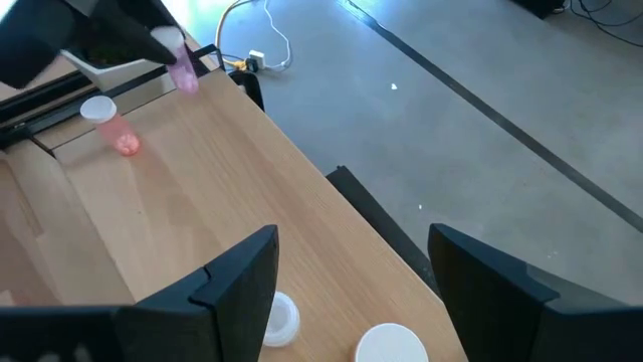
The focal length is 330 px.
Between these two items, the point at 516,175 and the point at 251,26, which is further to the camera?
the point at 251,26

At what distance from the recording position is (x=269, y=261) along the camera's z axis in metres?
0.09

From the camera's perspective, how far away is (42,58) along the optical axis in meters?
0.23

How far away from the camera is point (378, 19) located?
2.08 metres

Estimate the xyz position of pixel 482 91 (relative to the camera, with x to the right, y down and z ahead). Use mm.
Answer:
(873, -506, 1830)

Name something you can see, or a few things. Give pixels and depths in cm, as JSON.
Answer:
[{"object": "pink bottle", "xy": [182, 62], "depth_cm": 32.4}]

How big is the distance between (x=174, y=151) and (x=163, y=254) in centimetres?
10.8

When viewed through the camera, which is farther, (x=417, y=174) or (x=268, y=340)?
(x=417, y=174)

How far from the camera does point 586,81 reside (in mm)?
1927

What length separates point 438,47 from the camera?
198.6cm

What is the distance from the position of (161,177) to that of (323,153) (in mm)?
1261

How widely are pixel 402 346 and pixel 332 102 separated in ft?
5.27

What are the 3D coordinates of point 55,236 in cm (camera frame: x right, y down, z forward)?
(-36.2, 7.4, 42.9)

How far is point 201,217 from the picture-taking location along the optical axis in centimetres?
30.1

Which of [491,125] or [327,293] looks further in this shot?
[491,125]

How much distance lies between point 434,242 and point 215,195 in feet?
0.83

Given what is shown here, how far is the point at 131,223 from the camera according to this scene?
0.966ft

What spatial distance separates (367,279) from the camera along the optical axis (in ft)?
0.93
